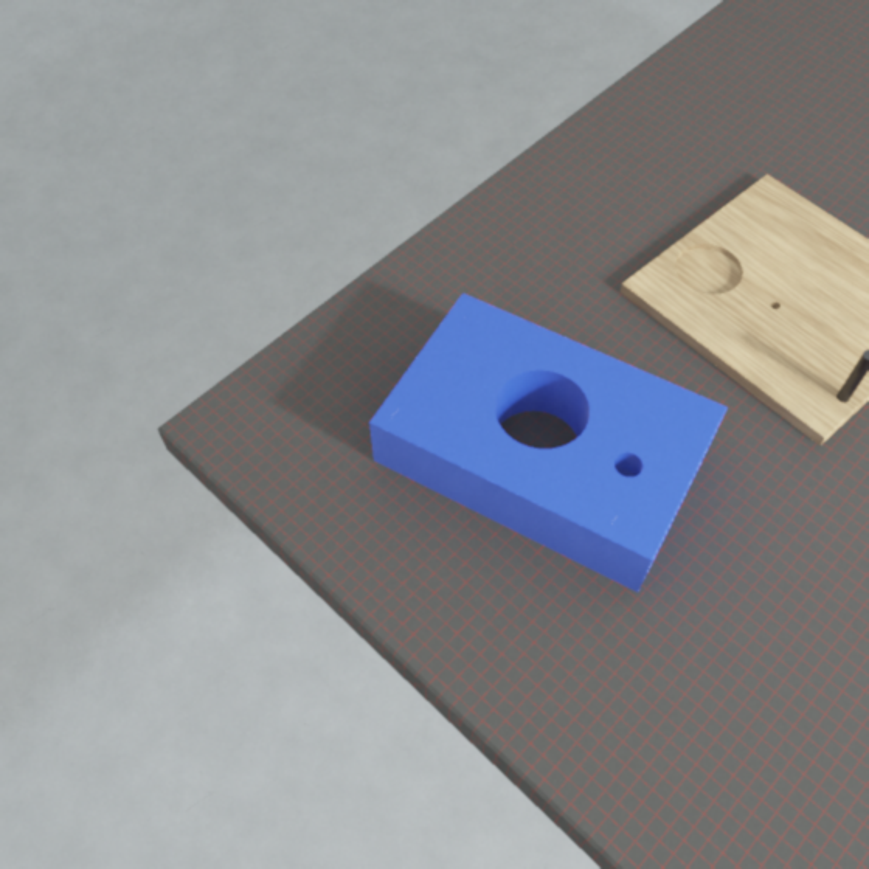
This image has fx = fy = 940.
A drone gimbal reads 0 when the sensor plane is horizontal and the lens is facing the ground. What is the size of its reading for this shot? 32°
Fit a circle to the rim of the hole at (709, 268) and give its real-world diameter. 4.6 centimeters
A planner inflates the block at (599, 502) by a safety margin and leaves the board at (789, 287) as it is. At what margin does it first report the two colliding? 5.1 centimeters
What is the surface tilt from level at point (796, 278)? 0°
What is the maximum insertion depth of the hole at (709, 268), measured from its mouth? 0.5 centimeters
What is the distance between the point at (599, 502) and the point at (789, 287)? 23.6 centimeters
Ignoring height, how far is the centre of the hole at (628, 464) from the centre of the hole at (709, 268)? 19.2 centimeters
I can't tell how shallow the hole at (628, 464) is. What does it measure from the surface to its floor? 1.9 centimeters
